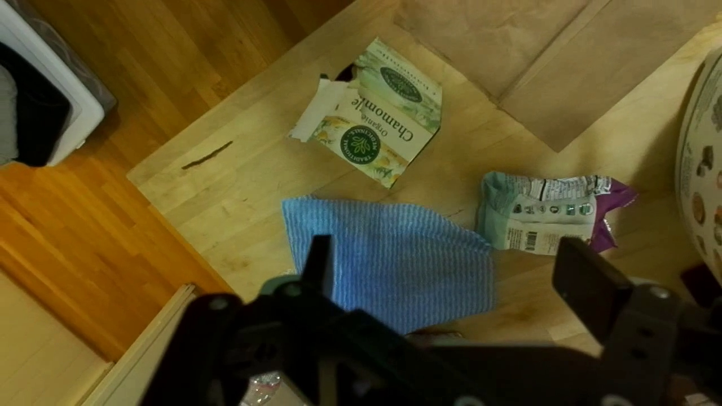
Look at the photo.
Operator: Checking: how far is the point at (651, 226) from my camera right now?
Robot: 43.3 centimetres
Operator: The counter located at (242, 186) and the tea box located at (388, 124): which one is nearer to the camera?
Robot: the tea box
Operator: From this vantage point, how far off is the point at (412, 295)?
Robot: 49.5 centimetres
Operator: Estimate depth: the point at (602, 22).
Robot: 34.6 centimetres
